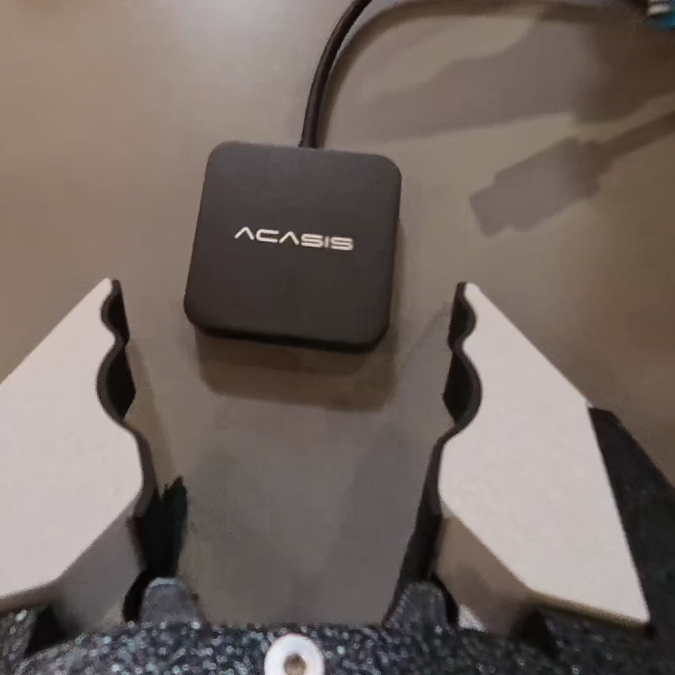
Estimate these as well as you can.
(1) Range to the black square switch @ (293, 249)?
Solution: Somewhere near 14.5cm.
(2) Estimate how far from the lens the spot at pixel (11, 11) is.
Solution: I'd say 16.6cm.
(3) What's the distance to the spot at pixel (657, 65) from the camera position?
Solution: Roughly 17.7cm.
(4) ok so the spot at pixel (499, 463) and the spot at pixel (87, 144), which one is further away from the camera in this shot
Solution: The spot at pixel (87, 144), it's more distant.
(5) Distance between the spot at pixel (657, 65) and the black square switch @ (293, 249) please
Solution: Best guess: 14.2cm.
